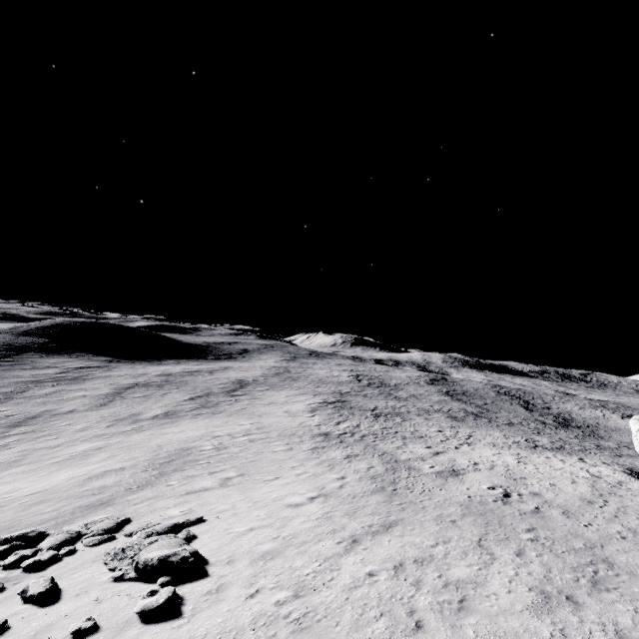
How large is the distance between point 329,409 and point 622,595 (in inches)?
1515

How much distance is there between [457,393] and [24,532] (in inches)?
2839

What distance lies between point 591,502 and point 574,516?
10.2ft

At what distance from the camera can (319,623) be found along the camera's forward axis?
23.7 ft

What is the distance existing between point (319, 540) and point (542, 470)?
18487mm

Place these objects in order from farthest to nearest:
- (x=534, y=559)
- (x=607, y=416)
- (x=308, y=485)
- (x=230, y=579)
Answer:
1. (x=607, y=416)
2. (x=308, y=485)
3. (x=534, y=559)
4. (x=230, y=579)

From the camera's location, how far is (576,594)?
8.14 meters

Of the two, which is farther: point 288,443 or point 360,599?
point 288,443

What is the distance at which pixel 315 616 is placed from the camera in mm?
7465

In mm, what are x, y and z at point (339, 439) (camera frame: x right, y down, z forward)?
(1901, 11173, 29672)

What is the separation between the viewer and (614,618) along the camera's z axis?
288 inches

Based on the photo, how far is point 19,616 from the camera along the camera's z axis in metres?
8.47

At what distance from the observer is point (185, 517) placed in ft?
46.5

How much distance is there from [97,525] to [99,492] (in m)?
6.36

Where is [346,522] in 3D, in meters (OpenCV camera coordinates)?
(1.08, 7.99, 12.57)

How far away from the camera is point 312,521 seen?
12812 millimetres

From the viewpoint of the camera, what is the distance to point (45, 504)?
17.6 m

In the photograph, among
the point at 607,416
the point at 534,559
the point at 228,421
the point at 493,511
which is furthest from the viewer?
the point at 607,416

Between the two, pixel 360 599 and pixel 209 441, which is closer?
pixel 360 599

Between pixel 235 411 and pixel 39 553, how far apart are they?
30.8m

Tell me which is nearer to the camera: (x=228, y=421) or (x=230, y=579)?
(x=230, y=579)

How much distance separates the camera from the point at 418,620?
7223 mm

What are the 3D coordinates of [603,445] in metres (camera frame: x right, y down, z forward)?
(35.59, 15.82, 40.03)
